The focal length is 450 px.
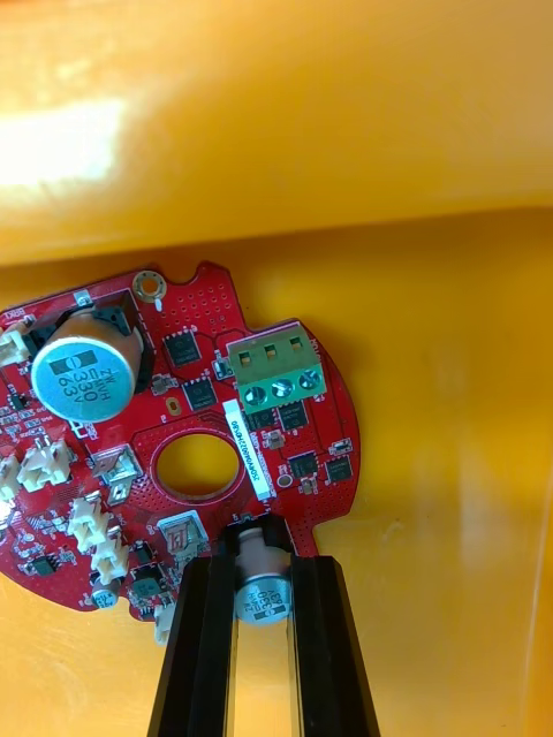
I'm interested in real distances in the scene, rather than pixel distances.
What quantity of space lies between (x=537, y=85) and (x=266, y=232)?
56 mm

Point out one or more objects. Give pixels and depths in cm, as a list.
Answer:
- round red circuit board (201, 346): 9.7 cm

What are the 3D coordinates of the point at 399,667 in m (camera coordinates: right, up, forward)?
(0.040, -0.092, 0.133)

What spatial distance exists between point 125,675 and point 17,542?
0.215 ft

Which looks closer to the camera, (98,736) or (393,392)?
(393,392)

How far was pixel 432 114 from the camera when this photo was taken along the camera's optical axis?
0.084m

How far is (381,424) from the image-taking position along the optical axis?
0.348 feet

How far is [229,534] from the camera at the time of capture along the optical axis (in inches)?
4.35

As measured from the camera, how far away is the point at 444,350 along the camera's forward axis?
0.100 metres

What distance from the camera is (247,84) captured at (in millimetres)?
83

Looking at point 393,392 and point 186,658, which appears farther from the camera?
point 393,392

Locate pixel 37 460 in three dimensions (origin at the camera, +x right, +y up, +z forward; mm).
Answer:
(-49, -22, 97)

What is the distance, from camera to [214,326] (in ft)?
0.315

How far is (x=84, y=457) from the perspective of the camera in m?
0.100

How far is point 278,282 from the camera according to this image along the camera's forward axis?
96 millimetres

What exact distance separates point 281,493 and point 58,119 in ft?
0.306

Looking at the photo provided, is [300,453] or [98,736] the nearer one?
[300,453]

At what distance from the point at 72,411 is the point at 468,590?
0.369 ft
